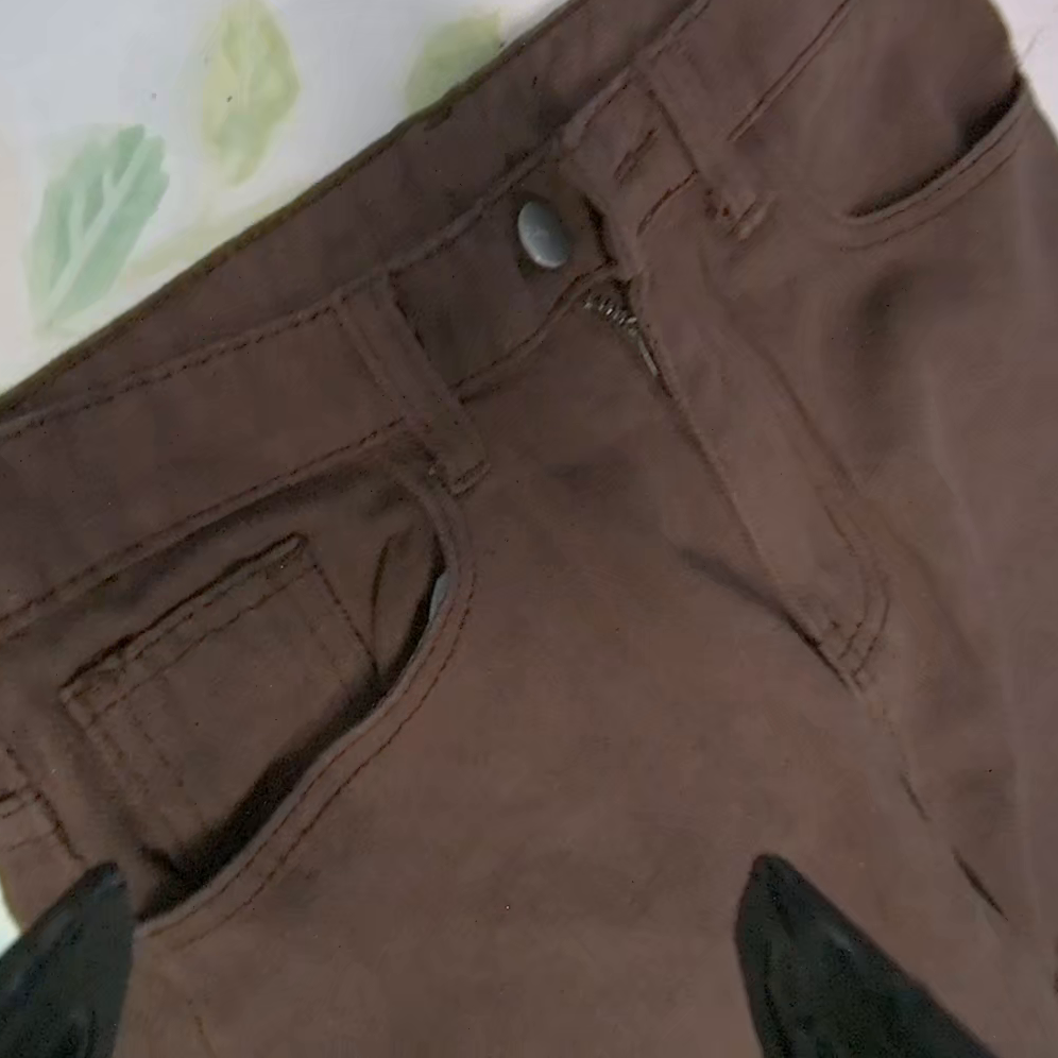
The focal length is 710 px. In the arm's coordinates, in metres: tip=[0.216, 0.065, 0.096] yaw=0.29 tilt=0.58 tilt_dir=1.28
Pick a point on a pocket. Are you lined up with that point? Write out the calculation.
Pocket: pixel (211, 666)
Spot straight below the gripper: (309, 708)
Offset right in the picture ≈ -0.023 m
Offset up in the picture ≈ 0.011 m
Picture right, in the arm's axes = (cos(yaw), sin(yaw)) = (cos(0.29), sin(0.29)) = (0.958, 0.286)
Picture up, in the arm's axes = (-sin(yaw), cos(yaw)) = (-0.286, 0.958)
Move = offset right × picture right + offset up × picture up = -0.023 × (0.958, 0.286) + 0.011 × (-0.286, 0.958) = (-0.025, 0.004) m
New position = tip + move = (0.216, 0.065) + (-0.025, 0.004) = (0.191, 0.069) m
Length of the move = √((-0.025)² + 0.004²) = 0.025 m
Lined up (within 0.02 m)? 0.025 ≥ 0.02, so no
